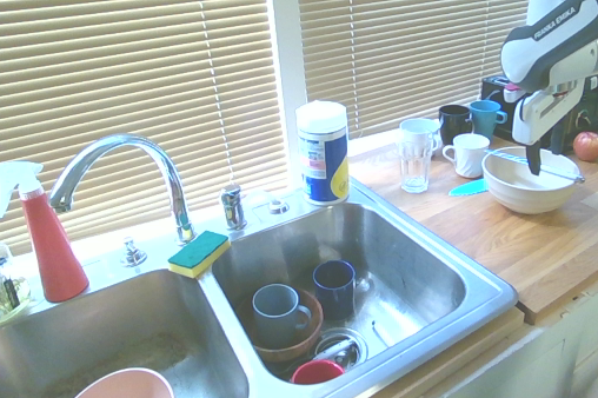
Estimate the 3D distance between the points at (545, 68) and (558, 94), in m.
0.20
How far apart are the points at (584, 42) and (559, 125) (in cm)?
36.8
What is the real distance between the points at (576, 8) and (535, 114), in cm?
25.9
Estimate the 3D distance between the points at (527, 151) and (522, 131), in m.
0.08
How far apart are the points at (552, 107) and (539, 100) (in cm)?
5.7
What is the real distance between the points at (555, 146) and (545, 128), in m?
0.12
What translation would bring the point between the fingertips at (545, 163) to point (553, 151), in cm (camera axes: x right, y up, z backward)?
2.5, 2.2, -1.9
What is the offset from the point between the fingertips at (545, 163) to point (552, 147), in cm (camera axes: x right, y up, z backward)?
2.2, 2.9, -1.8
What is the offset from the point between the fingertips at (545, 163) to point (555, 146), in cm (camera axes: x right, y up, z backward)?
2.4, 3.2, -1.3
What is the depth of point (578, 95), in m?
0.87
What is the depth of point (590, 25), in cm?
52.4
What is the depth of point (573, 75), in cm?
66.0
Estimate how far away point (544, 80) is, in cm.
64.9
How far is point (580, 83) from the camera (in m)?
0.85
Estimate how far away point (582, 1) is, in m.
0.53
